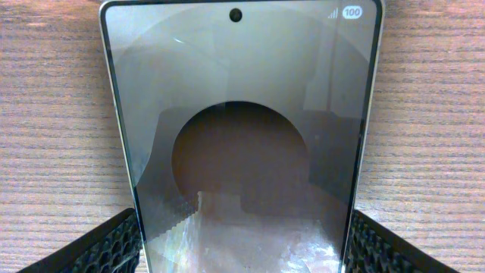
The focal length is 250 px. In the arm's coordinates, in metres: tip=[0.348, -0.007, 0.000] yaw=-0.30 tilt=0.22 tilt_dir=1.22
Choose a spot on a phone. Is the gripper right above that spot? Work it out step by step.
Phone: pixel (241, 76)
Spot straight below the gripper: (241, 223)
Gap right in the image ≈ -0.001 m
Gap up in the image ≈ 0.055 m
Image right, in the arm's axes = (cos(yaw), sin(yaw)) = (cos(-0.30), sin(-0.30)) = (0.955, -0.296)
Image up, in the arm's axes = (-sin(yaw), cos(yaw)) = (0.296, 0.955)
Move = gap right × image right + gap up × image up = -0.001 × (0.955, -0.296) + 0.055 × (0.296, 0.955) = (0.015, 0.053) m
Target = tip + move = (0.348, -0.007) + (0.015, 0.053) = (0.363, 0.046) m
Length of the move = √(0.015² + 0.053²) = 0.055 m
Lined up (within 0.02 m)? 0.055 ≥ 0.02, so no
